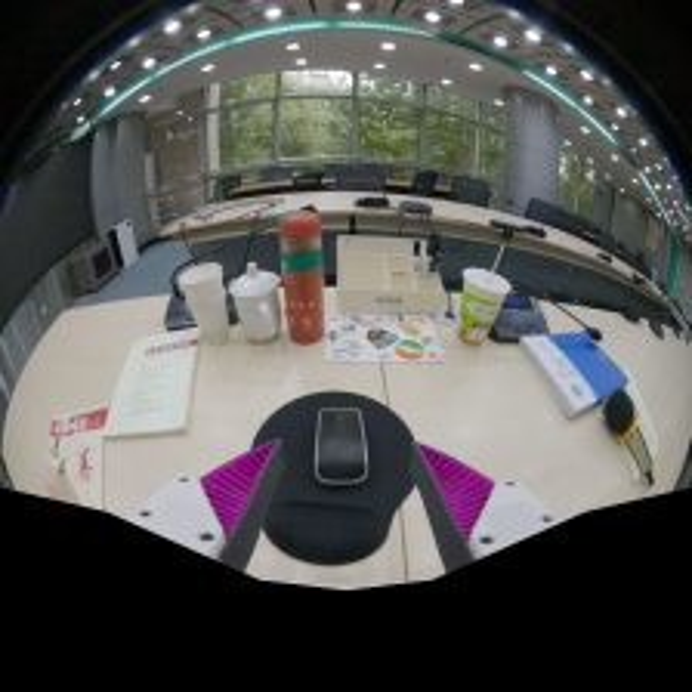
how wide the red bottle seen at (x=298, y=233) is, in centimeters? about 5.8 cm
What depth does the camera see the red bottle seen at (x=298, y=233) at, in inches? about 14.3 in
